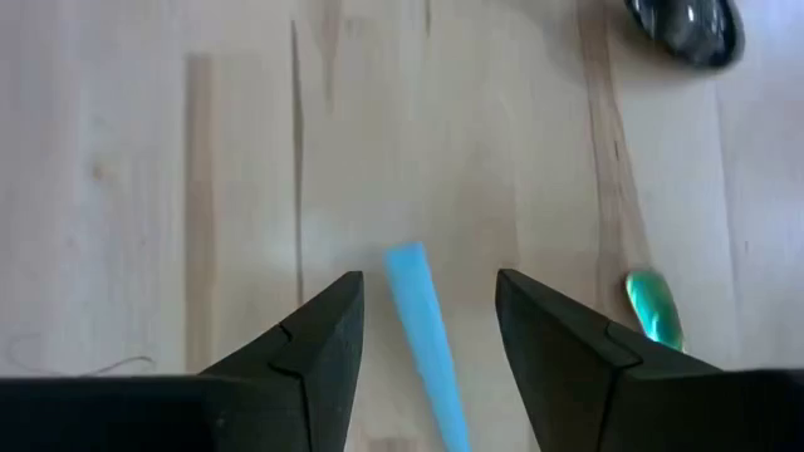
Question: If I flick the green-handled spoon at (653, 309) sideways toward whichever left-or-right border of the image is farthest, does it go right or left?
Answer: left

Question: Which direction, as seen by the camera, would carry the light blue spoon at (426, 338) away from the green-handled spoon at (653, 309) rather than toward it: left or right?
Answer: left

